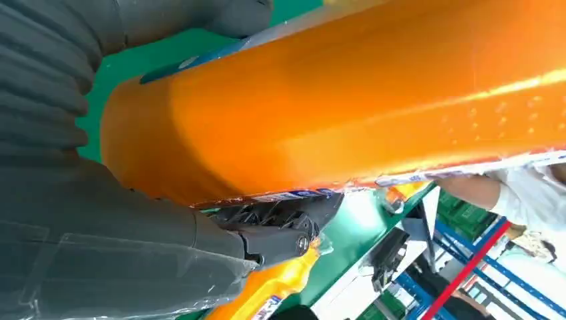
* **the surface at (266, 291) distance to camera:** 0.403 m
* **the surface at (301, 268) distance from lens:** 0.418 m
* **measured depth of the surface at (399, 252):** 0.771 m
* **farther from viewpoint the surface at (514, 205) vs the surface at (469, 233):** the surface at (469, 233)
